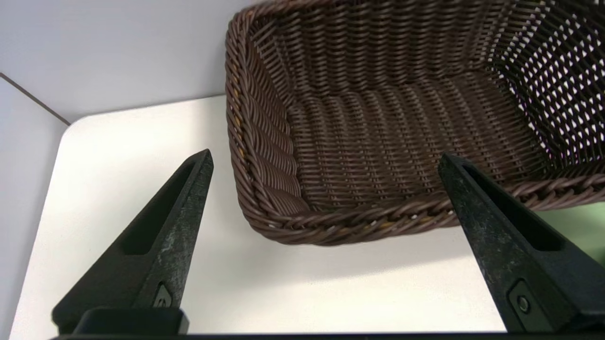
[request] If you stretched a string from the spot at pixel (526, 37) straight to the spot at pixel (531, 179), how long would it be?
[reply] around 13.1 cm
[request] Depth to the spot at pixel (531, 179), please.
[reply] around 26.6 cm
[request] Could you estimate how far the spot at pixel (505, 195) is from the camera?
[reply] around 9.0 cm
[request] does the spot at pixel (561, 140) exceed 43 cm in distance from the camera
[reply] no
